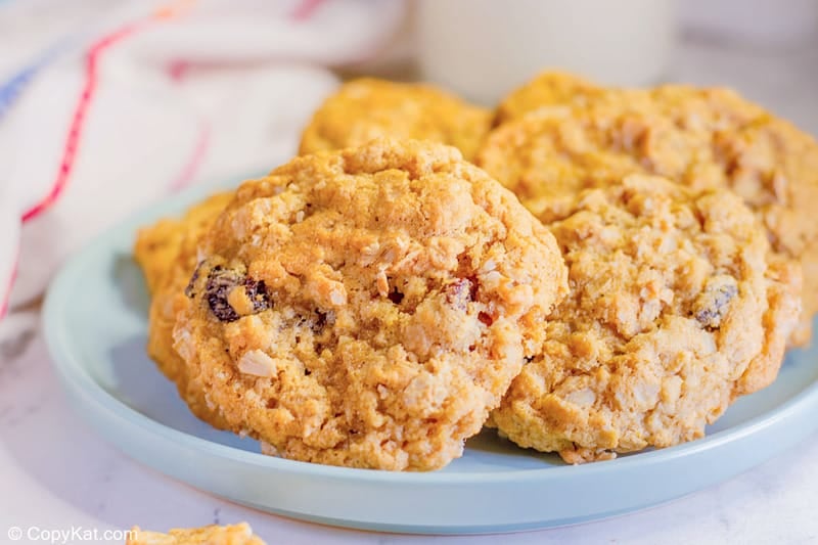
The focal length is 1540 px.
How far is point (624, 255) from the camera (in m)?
0.315
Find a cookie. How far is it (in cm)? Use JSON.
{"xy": [367, 306], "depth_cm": 30.0}
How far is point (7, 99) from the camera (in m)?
0.427
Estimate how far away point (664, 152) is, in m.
0.349
